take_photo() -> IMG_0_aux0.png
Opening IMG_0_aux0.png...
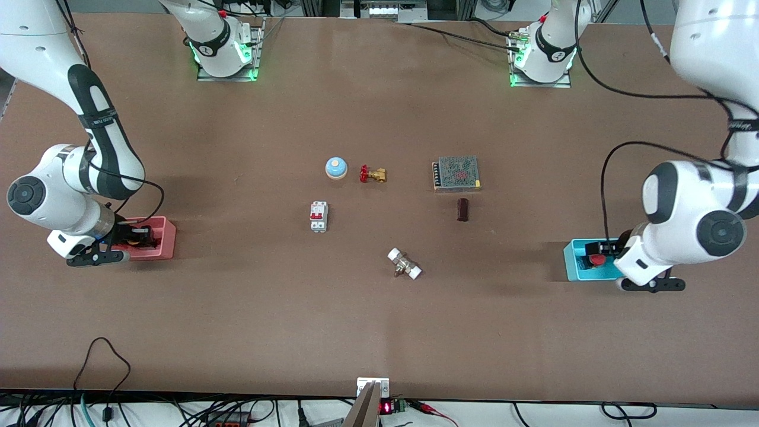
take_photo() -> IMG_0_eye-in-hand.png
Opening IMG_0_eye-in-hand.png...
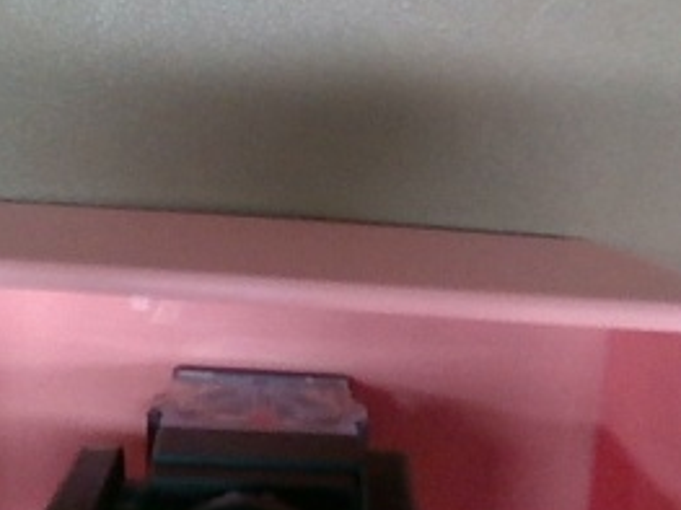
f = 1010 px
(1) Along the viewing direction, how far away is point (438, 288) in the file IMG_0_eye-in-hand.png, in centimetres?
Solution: About 12.9 cm.
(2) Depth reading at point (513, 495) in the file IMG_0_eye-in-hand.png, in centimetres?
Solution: About 20.2 cm.
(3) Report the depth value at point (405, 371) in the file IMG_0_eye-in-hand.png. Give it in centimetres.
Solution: About 19.4 cm.
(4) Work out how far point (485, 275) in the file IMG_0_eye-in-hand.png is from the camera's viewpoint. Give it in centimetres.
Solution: About 14.1 cm.
